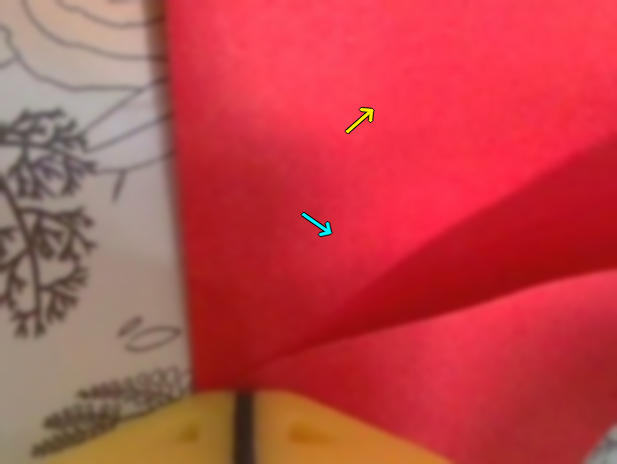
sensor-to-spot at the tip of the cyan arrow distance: 0.092 m
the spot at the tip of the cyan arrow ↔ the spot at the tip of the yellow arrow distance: 0.015 m
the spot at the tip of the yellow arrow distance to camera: 0.087 m
